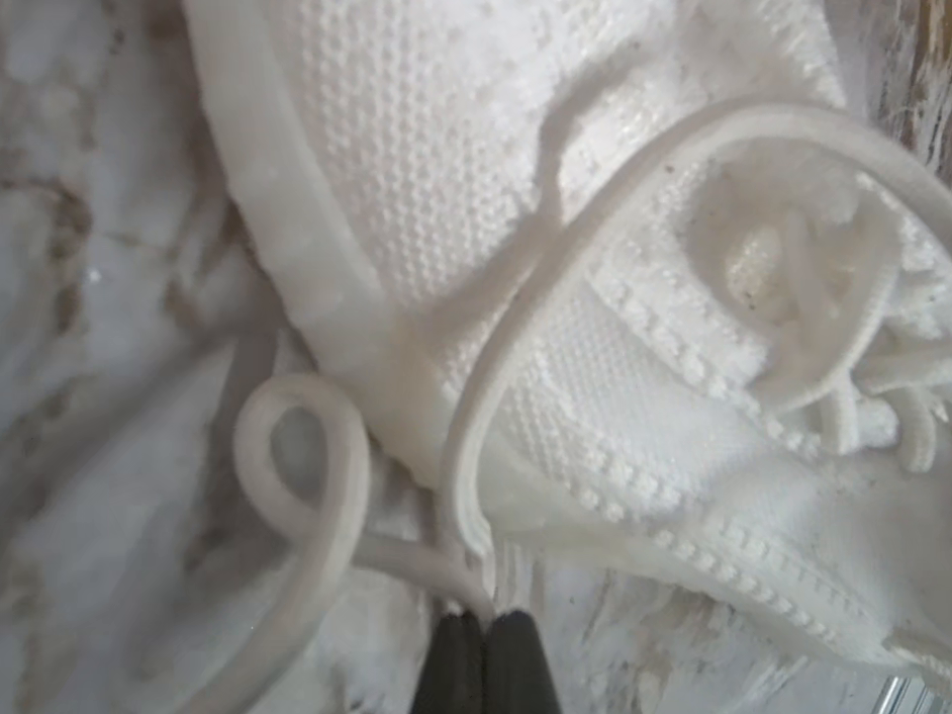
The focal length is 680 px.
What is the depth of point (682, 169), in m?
0.079
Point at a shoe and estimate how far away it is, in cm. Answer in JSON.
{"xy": [649, 303], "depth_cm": 8.4}
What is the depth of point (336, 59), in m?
0.063
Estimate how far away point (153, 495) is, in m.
0.088
